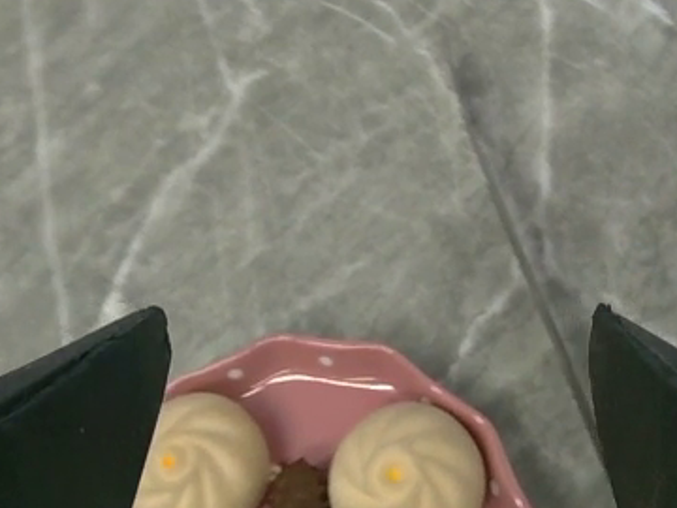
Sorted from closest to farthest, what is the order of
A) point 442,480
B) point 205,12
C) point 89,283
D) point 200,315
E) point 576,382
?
point 442,480 → point 576,382 → point 200,315 → point 89,283 → point 205,12

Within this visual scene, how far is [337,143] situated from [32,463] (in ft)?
0.962

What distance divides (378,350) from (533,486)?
3.22 inches

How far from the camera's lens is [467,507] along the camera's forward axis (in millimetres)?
265

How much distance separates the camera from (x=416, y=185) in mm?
357

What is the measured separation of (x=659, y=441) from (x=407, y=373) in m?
0.197

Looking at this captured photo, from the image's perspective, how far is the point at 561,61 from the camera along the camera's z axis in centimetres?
35.9

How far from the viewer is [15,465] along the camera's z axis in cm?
9.7

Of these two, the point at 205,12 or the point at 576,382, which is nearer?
the point at 576,382

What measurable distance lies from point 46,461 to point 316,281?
0.824 feet

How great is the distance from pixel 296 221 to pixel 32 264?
0.489 ft

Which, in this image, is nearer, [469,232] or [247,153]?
[469,232]

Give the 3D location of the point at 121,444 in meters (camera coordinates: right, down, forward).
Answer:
(-0.037, 0.033, 0.131)

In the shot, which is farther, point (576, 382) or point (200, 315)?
point (200, 315)

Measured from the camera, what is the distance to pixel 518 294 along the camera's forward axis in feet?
1.054

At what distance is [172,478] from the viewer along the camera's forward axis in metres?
0.289

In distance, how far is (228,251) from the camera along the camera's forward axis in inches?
14.76

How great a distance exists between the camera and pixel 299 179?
378 millimetres

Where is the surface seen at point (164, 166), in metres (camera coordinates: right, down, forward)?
(-0.093, -0.047, 0.407)

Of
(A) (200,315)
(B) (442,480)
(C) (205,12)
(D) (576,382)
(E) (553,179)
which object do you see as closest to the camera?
(B) (442,480)

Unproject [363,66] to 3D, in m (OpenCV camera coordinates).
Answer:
(0.014, -0.100, 0.393)

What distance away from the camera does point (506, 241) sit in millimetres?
332

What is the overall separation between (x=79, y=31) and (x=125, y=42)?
0.037 meters
